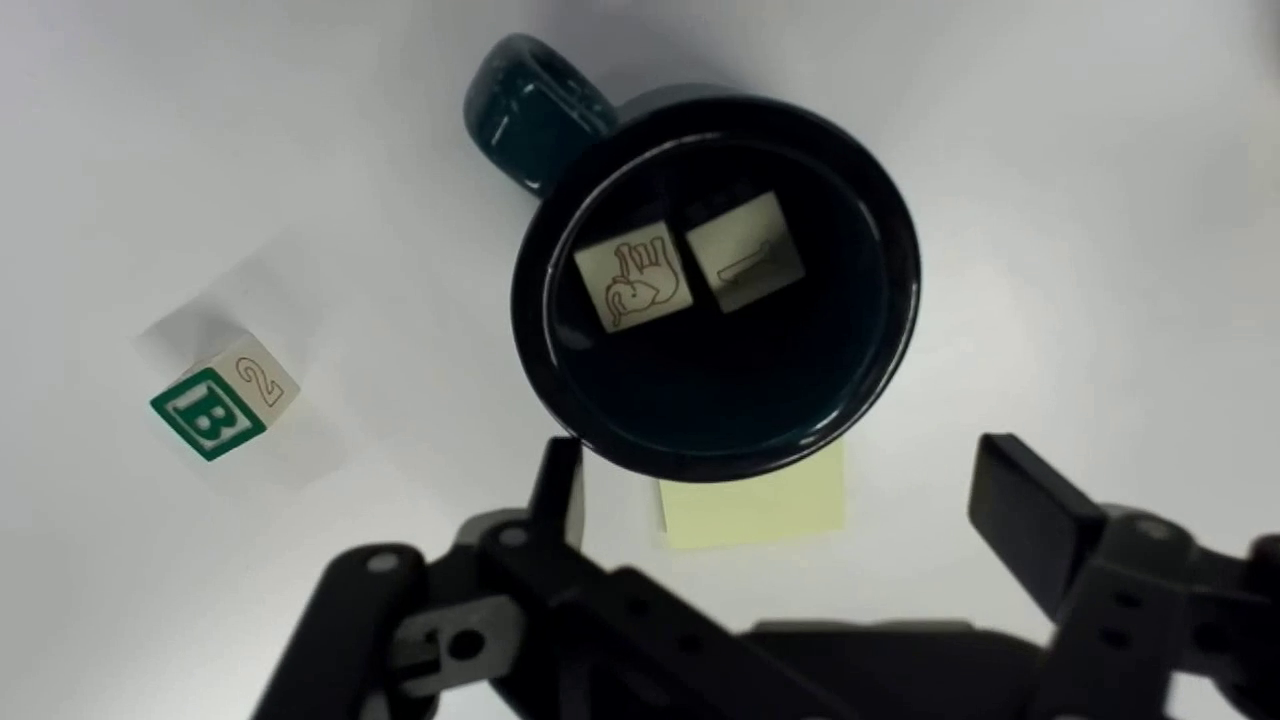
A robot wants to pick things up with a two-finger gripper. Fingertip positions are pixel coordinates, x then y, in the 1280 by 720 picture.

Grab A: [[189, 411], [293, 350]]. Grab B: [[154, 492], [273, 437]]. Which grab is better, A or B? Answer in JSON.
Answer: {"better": "A", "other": "slips"}

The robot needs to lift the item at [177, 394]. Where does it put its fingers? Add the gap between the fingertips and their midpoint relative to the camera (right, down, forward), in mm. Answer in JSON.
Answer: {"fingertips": [[175, 335], [300, 431]], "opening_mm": 58, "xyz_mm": [-158, 8, 289]}

